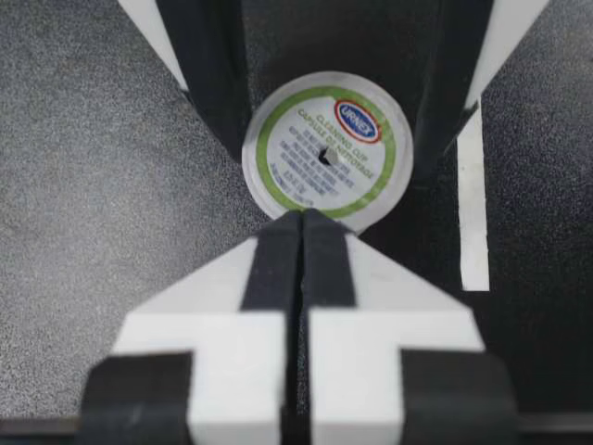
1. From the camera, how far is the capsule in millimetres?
171
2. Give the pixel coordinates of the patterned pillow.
Not visible
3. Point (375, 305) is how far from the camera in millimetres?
74
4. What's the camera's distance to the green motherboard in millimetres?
Green motherboard not visible
